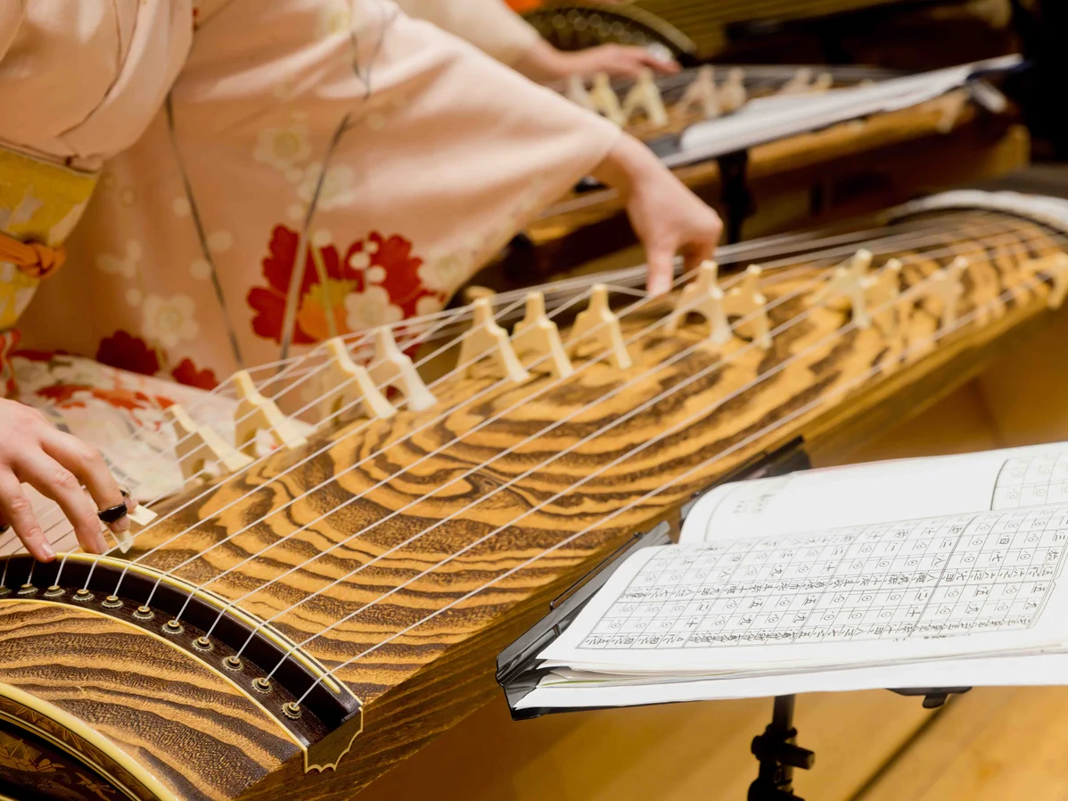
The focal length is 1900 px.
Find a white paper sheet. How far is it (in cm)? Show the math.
Position in the image: (821, 111)
Edges: (666, 160), (1019, 61)
Apparent span = sqrt((1019 - 666)**2 + (160 - 61)**2) = 367 px
True span ~ 42.0 cm
Depth = focal length * true span / apparent span = 1900 * 42.0 / 367 = 217.4 cm
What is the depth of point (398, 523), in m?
1.429
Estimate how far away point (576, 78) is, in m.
2.392
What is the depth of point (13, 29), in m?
1.498
